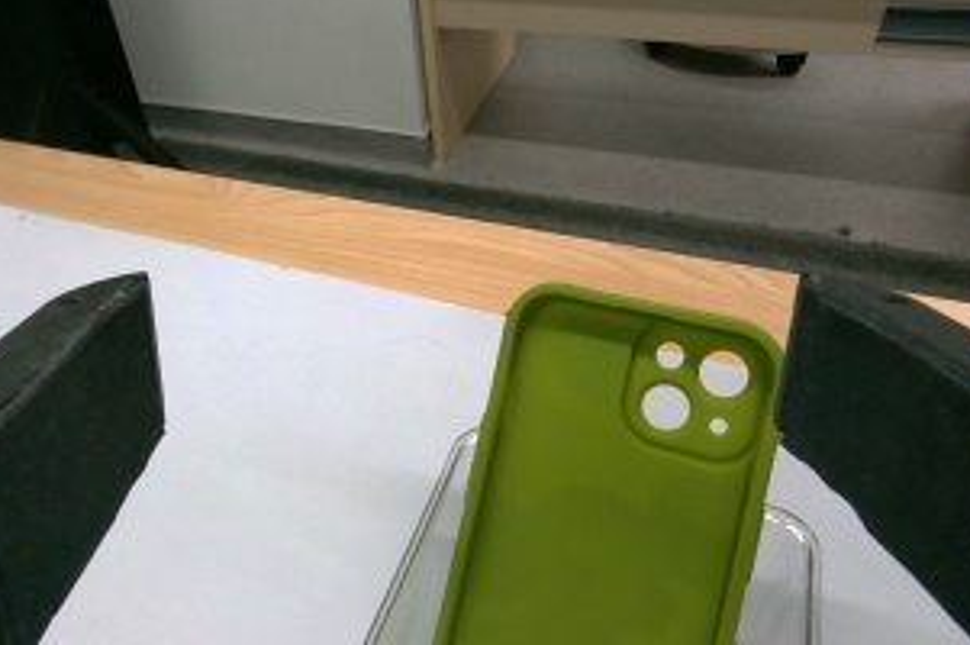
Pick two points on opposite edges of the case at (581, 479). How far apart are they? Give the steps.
Actual size ≈ 7.6 cm
Edges: (475, 458), (762, 517)
Apparent size = √((762 - 475)² + (517 - 458)²) = 293 px
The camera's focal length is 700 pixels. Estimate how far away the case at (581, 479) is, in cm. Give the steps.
Depth = focal length × actual size / apparent size = 700 × 7.6 / 293 = 18.2 cm
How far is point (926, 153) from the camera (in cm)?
148.4
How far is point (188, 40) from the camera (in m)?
1.68
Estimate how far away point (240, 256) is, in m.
0.45
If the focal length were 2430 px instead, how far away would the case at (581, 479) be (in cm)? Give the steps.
Depth = focal length × actual size / apparent size = 2430 × 7.6 / 293 = 63.0 cm
